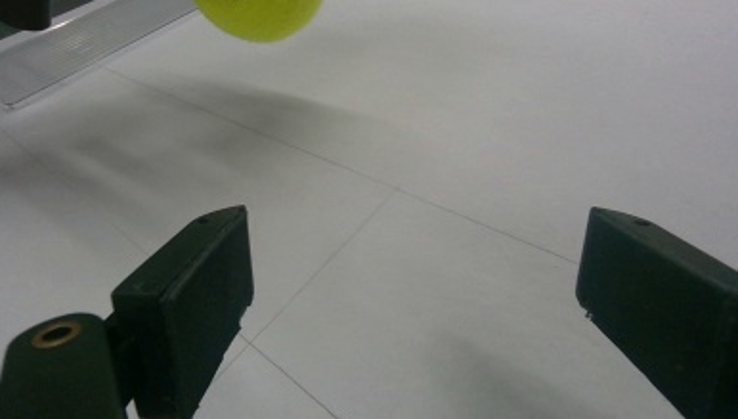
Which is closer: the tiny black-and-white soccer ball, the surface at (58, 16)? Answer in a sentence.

No tiny black-and-white soccer ball in view, so I can't say.

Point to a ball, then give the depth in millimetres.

(257, 6), 196 mm

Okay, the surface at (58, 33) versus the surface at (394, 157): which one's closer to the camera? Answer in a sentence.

That's the surface at (394, 157).

